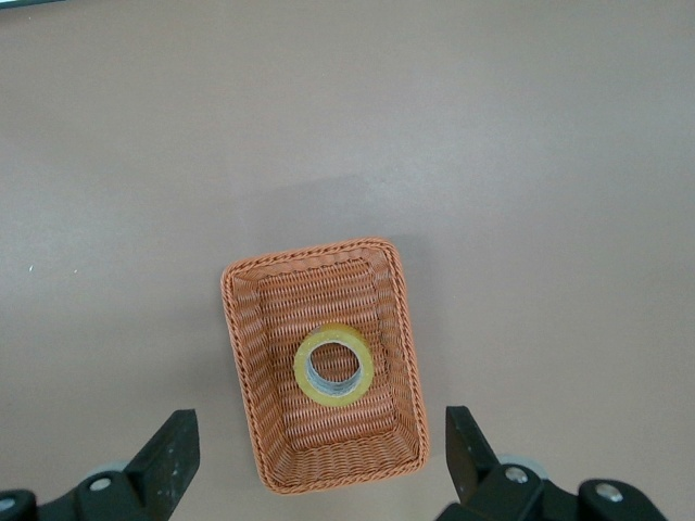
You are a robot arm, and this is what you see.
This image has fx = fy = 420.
1. Estimate depth: the tape. In mm, please. No need to be exact.
Along the camera's viewing axis, the tape is 596 mm out.
2. How much jaw opening does the tape require (mm)? No need to be exact.
In reality, the tape is 109 mm wide.
3. Determine whether the basket is wider than 500 mm. True or false?
false
